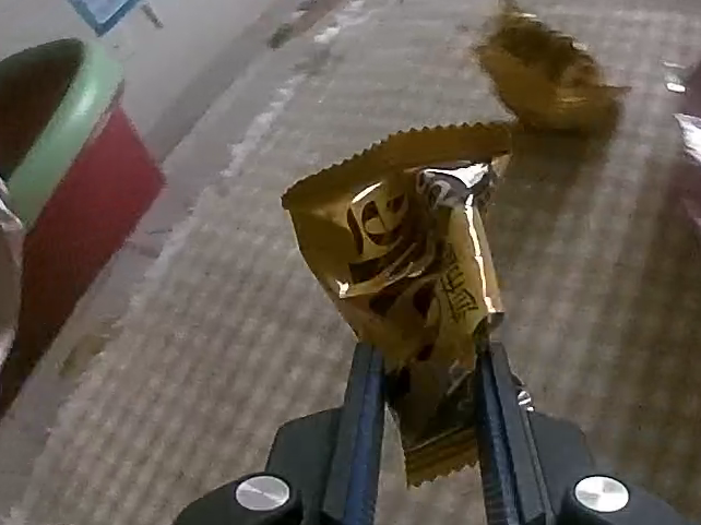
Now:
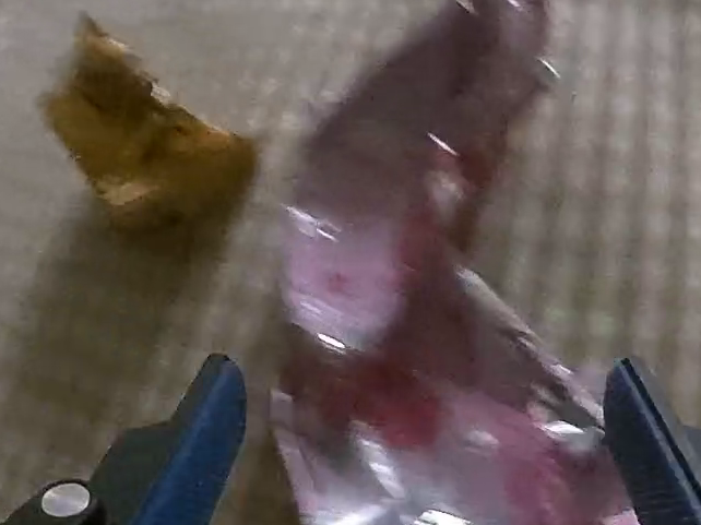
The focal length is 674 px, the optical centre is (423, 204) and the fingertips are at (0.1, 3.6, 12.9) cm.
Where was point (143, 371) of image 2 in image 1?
[551, 228]
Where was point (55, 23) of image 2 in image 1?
[414, 12]
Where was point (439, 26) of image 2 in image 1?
out of view
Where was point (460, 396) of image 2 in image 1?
out of view
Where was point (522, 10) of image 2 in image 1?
out of view
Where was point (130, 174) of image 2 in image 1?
[558, 95]
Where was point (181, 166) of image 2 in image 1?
[592, 95]
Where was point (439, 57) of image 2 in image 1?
out of view
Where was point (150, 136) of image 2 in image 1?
[575, 72]
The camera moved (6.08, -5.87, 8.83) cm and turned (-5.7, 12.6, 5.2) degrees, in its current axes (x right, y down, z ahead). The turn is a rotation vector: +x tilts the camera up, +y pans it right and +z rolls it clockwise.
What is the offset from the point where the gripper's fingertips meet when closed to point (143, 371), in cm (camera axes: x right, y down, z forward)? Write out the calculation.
Match in image 1: (551, 228)
Lens distortion: too large to triangulate
Depth by eye ≈ 15.4 cm
Right of the camera ≈ -7.0 cm
Down from the camera ≈ 4.2 cm
From the fingertips = (right, down, depth) − fingertips = (-7.0, 4.2, 15.4) − (0.1, 3.6, 12.9) = (-7.1, 0.6, 2.5) cm
Would closing now pinch that exact spot? no
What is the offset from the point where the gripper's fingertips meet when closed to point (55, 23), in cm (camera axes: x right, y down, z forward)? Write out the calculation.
Match in image 1: (414, 12)
Lens distortion: too large to triangulate
Depth by eye ≈ 23.9 cm
Right of the camera ≈ -15.1 cm
Down from the camera ≈ -7.4 cm
From the fingertips = (right, down, depth) − fingertips = (-15.1, -7.4, 23.9) − (0.1, 3.6, 12.9) = (-15.2, -11.0, 11.0) cm
Would closing now pinch that exact spot? no
